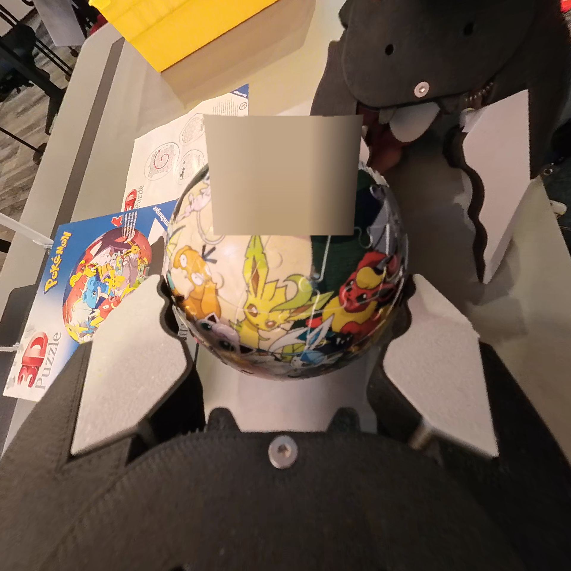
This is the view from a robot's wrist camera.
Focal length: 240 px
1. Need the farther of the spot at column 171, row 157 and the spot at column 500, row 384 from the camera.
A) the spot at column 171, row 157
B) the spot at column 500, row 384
A
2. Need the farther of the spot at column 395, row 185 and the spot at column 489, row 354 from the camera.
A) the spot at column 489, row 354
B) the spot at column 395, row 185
B
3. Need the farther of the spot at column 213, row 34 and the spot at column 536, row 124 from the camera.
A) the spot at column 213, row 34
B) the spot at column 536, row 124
A
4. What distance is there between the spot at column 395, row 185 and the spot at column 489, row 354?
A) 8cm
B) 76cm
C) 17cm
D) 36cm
C
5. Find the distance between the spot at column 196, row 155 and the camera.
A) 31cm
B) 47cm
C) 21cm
A
